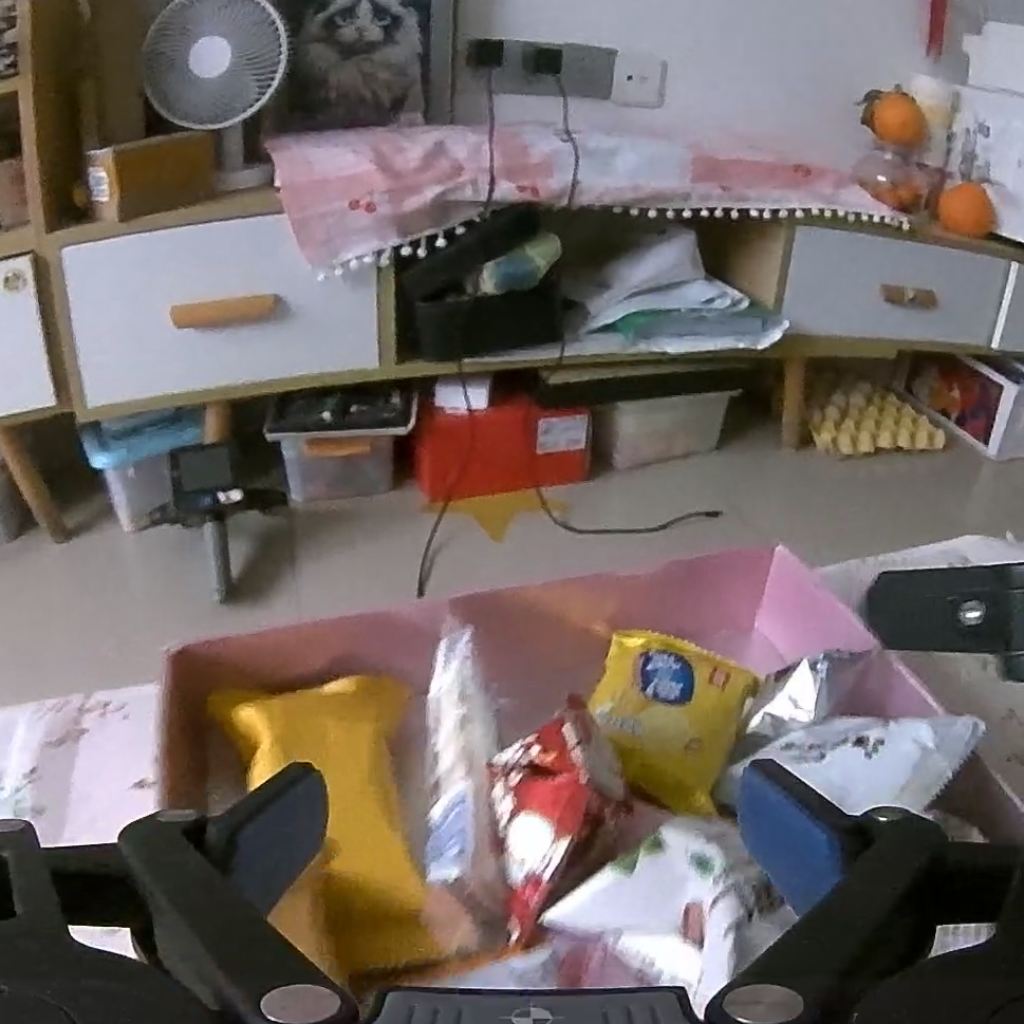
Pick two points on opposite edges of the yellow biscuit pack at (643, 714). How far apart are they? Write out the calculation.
Real span ≈ 5.2 cm
Endpoints: (589, 696), (733, 745)
Span in the image = √((733 − 589)² + (745 − 696)²) = 152 px
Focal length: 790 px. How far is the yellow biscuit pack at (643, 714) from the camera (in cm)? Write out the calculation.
Depth = focal length × real span / span in the image = 790 × 5.2 / 152 = 27.0 cm
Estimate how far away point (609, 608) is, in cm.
30.8
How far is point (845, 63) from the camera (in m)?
1.048
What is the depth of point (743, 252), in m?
1.019
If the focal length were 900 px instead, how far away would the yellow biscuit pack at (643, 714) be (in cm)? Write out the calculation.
Depth = focal length × real span / span in the image = 900 × 5.2 / 152 = 30.8 cm
